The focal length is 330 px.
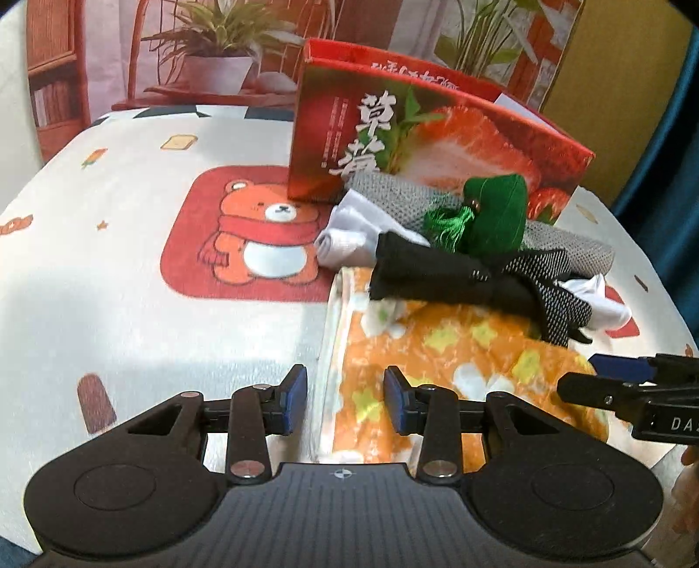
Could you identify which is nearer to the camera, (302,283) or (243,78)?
(302,283)

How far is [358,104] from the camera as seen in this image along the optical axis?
0.216 metres

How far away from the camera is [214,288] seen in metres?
0.203

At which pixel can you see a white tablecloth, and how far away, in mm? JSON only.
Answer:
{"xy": [131, 279], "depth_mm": 191}

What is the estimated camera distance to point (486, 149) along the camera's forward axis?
24.8 cm

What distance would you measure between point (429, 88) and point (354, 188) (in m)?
0.100

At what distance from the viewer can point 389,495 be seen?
5.2cm

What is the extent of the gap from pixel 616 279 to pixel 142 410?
0.527m

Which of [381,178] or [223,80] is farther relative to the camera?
[223,80]

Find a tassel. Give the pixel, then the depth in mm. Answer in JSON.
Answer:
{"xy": [493, 214], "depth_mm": 216}

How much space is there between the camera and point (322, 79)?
0.198m

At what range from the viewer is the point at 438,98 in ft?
0.700

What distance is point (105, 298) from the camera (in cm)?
17.7

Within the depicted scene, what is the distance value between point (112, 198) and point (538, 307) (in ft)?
1.208

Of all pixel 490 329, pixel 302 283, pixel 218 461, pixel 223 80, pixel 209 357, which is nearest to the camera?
pixel 218 461

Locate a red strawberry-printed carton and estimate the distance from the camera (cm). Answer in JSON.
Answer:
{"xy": [428, 131], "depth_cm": 23.5}

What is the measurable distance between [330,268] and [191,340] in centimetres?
10.6

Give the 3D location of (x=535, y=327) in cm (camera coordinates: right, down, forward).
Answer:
(13.3, 2.3, 19.8)

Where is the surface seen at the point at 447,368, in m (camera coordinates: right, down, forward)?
(0.060, 0.043, 0.181)

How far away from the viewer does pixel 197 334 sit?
0.585 ft
